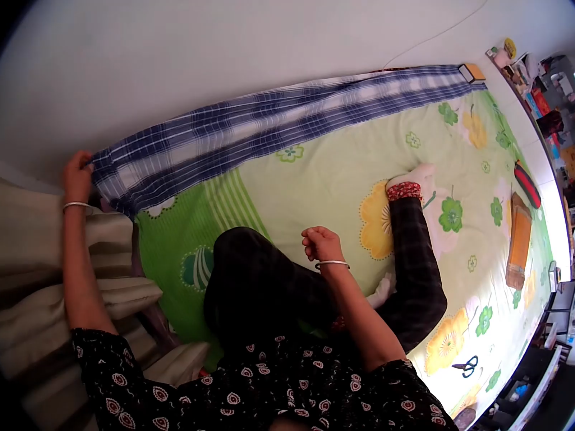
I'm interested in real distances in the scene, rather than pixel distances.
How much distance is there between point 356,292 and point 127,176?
0.513m

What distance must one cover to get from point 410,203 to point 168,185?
66.4 centimetres

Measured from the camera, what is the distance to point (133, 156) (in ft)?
1.154

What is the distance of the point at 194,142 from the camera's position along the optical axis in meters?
0.449

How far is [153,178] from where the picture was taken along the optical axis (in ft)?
1.449

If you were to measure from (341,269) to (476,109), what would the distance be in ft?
4.428

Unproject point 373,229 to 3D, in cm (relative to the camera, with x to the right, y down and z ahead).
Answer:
(25.2, 4.3, 62.1)

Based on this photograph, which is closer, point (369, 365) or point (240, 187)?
point (369, 365)

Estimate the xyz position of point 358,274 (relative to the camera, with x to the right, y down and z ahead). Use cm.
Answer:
(19.6, 16.7, 58.7)

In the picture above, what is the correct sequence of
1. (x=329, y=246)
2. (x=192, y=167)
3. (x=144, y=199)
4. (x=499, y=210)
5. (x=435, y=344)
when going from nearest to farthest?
1. (x=329, y=246)
2. (x=144, y=199)
3. (x=192, y=167)
4. (x=435, y=344)
5. (x=499, y=210)

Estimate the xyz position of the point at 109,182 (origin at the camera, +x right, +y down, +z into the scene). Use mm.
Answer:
(-365, -65, 343)

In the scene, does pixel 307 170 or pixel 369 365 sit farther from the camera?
pixel 307 170

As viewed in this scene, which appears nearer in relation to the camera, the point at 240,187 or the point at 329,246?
the point at 329,246

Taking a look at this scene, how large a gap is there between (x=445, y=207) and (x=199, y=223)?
2.675 feet

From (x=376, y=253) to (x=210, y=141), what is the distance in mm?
538

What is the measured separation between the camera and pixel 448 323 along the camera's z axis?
1.943 ft

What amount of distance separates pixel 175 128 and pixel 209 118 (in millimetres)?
84

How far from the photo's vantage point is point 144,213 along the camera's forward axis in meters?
0.488

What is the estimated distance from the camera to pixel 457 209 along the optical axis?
2.211 ft

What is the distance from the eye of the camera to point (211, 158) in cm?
54.8

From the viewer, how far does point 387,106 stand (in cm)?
71.3

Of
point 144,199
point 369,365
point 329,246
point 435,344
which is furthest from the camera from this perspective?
point 435,344

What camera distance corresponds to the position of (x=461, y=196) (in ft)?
2.276
